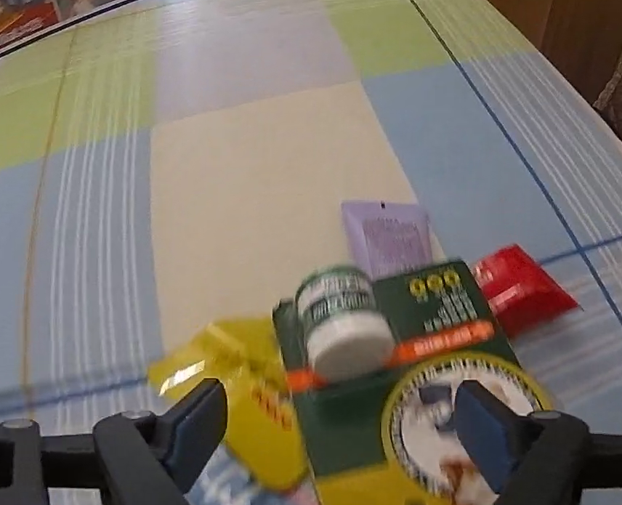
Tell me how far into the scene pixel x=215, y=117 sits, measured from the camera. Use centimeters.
34 cm
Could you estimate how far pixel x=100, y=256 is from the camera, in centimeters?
28 cm
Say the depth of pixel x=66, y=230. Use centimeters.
29 cm
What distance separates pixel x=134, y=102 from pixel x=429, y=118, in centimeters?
20 cm
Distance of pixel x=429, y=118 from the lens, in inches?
13 in
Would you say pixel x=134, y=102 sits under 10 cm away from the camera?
no
